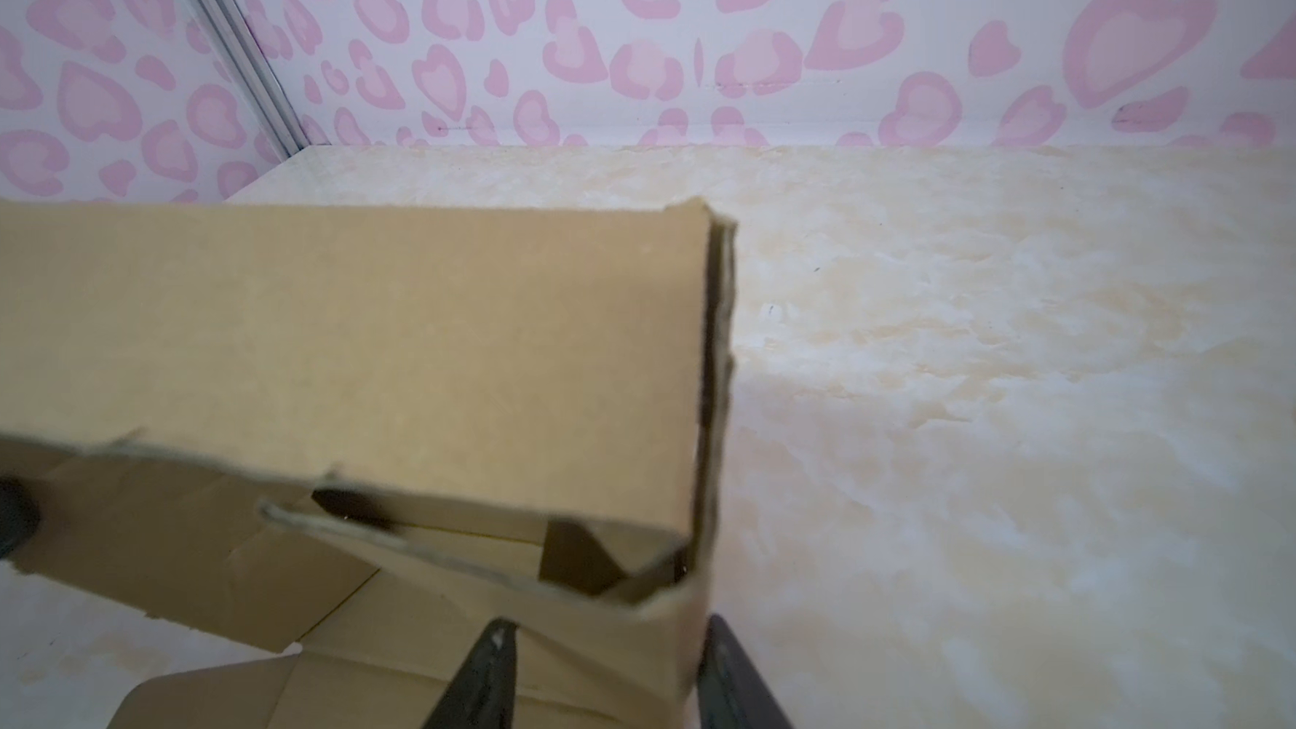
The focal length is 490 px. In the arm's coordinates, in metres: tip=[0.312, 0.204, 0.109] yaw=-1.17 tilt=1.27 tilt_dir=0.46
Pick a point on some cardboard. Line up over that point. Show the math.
Cardboard: pixel (351, 431)
Where the gripper would land: (596, 645)
Gap right in the picture ≈ -0.018 m
Gap up in the picture ≈ 0.004 m
Picture right, in the arm's axes = (cos(yaw), sin(yaw)) = (cos(-1.17), sin(-1.17)) = (0.390, -0.921)
Picture up, in the arm's axes = (-sin(yaw), cos(yaw)) = (0.921, 0.390)
Move = gap right × picture right + gap up × picture up = -0.018 × (0.390, -0.921) + 0.004 × (0.921, 0.390) = (-0.003, 0.018) m
New position = tip + move = (0.312, 0.204) + (-0.003, 0.018) = (0.309, 0.222) m
Length of the move = √((-0.003)² + 0.018²) = 0.018 m
Lined up before the move (within 0.02 m)? 0.018 < 0.02, so yes
